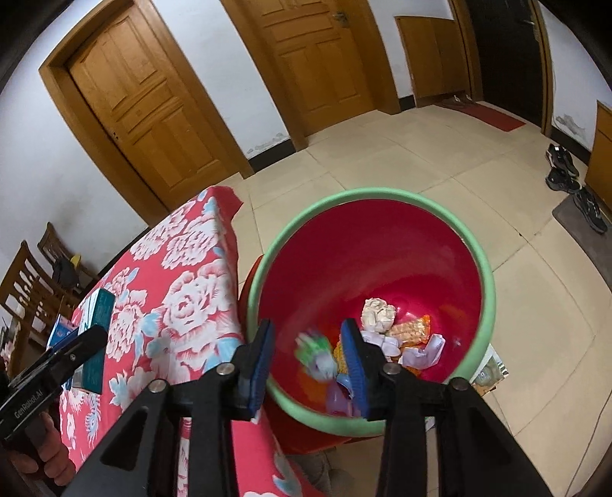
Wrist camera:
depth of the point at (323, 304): 0.370m
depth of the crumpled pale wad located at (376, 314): 0.386m
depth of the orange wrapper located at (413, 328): 0.366m
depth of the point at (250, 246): 1.159m
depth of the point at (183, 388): 0.068m
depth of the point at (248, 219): 1.317m
